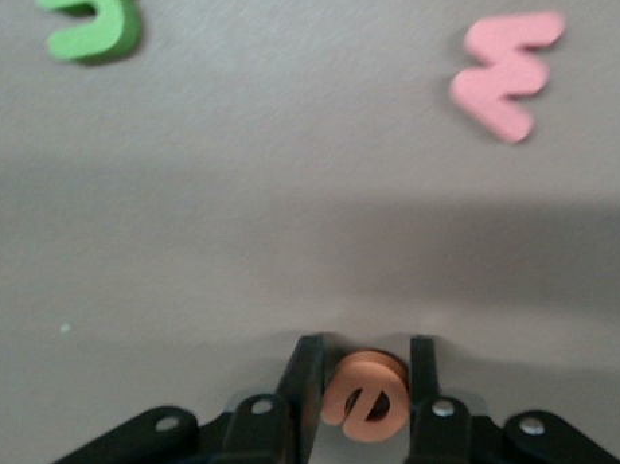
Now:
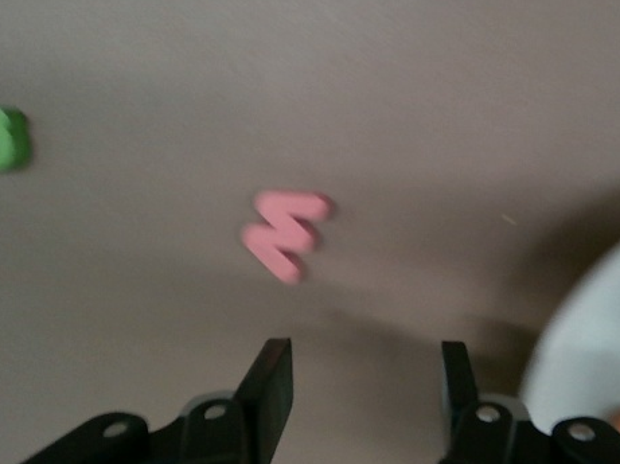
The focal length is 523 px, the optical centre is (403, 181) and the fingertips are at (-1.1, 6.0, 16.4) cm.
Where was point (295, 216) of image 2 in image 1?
[526, 46]
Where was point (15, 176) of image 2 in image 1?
[122, 65]
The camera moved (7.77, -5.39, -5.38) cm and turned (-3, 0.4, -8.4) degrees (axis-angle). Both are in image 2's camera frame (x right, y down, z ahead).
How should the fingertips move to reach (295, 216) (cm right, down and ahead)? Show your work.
In image 1: (526, 46)
Lens distortion: small
Corrected for the turn = (526, 46) rotated by (3, -0.4, 8.4) degrees = (545, 36)
Disparity in x = 545 − 295 = 250 px
Pixels from centre = 545 − 403 = 142 px
Depth = (focal length × move right − pixels from centre × move ahead) / disparity = (523 × 7.77 − 142 × (-5.38)) / 250 = (4063.71 − (-763.96)) / 250 = 4827.67 / 250 = 19.3 cm
Right of the camera = (x − centre x) × depth / focal length = (295 − 403) × 19.3 / 523 = -4.0 cm
Down from the camera = (y − centre y) × depth / focal length = (216 − 181) × 19.3 / 523 = 1.3 cm
From the fingertips = (right, down, depth) − fingertips = (-4.0, 1.3, 19.3) − (-1.1, 6.0, 16.4) = (-2.9, -4.7, 2.9) cm
Would closing now pinch that exact spot? no
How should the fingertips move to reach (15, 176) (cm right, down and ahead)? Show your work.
In image 1: (122, 65)
Lens distortion: small
Corrected for the turn = (122, 65) rotated by (3, -0.4, 8.4) degrees = (135, -6)
Disparity in y = -6 − 176 = -182 px
Pixels from centre = -6 − 181 = -187 px
Depth = (focal length × move down − pixels from centre × move ahead) / disparity = (523 × (-5.39) − (-187) × (-5.38)) / (-182) = (-2818.97 − 1006.06) / (-182) = -3825.03 / (-182) = 21.0 cm
Right of the camera ≈ -15.8 cm
Down from the camera ≈ -0.2 cm
From the fingertips = (right, down, depth) − fingertips = (-15.8, -0.2, 21.0) − (-1.1, 6.0, 16.4) = (-14.7, -6.2, 4.6) cm
Would closing now pinch that exact spot? no
